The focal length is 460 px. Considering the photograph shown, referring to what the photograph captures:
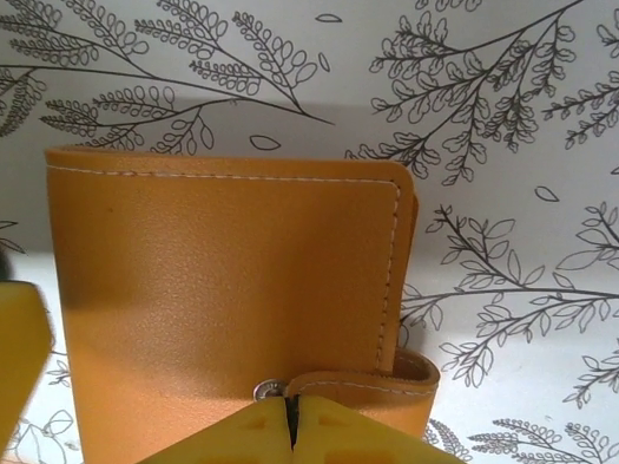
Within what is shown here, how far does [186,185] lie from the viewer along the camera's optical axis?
0.085 metres

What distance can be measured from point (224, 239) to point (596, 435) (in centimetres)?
10.9

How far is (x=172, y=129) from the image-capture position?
0.324 feet

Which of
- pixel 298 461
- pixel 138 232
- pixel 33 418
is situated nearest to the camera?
pixel 298 461

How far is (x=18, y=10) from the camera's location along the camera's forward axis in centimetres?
9.2

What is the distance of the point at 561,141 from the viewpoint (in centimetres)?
9.7

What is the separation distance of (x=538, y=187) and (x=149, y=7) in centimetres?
8.8

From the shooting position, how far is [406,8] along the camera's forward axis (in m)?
0.090

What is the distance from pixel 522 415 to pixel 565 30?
9.1 cm

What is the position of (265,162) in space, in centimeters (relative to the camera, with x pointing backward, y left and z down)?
(-8.4, 0.8, -1.3)

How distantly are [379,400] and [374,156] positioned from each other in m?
0.052

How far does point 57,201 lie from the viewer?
0.298ft

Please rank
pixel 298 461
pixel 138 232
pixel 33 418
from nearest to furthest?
pixel 298 461 → pixel 138 232 → pixel 33 418

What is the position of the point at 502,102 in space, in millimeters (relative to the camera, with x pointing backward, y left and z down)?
(-95, -39, -26)

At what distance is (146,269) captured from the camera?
90 mm

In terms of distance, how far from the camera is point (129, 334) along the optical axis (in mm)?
96

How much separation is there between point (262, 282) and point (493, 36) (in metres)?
0.065

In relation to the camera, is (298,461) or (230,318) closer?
(298,461)

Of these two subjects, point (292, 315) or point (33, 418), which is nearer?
point (292, 315)

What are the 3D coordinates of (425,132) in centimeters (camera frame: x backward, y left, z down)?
(-9.7, -2.4, -2.0)

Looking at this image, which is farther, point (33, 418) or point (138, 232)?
point (33, 418)

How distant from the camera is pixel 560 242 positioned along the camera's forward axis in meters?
0.104

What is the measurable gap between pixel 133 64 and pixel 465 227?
0.079m
